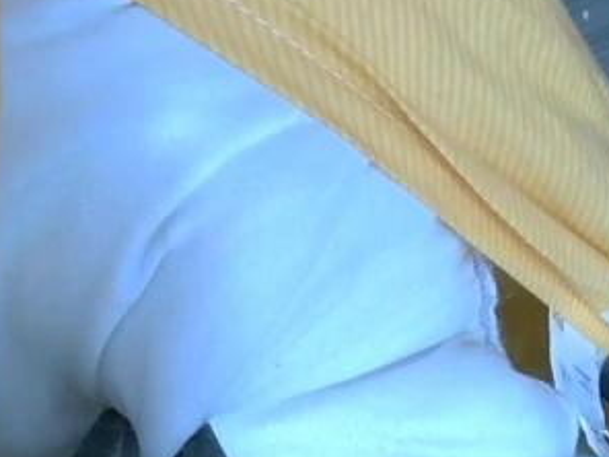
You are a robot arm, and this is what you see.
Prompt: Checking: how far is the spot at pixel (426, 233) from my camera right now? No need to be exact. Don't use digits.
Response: eighteen centimetres

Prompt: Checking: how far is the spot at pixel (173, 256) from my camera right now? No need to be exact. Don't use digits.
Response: fourteen centimetres

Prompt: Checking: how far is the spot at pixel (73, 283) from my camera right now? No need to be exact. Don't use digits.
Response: fourteen centimetres

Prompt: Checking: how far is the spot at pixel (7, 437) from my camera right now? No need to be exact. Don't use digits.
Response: fourteen centimetres

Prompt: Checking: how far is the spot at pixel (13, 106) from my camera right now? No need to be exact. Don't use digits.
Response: fifteen centimetres

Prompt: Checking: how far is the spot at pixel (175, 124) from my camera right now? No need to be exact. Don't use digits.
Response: fifteen centimetres

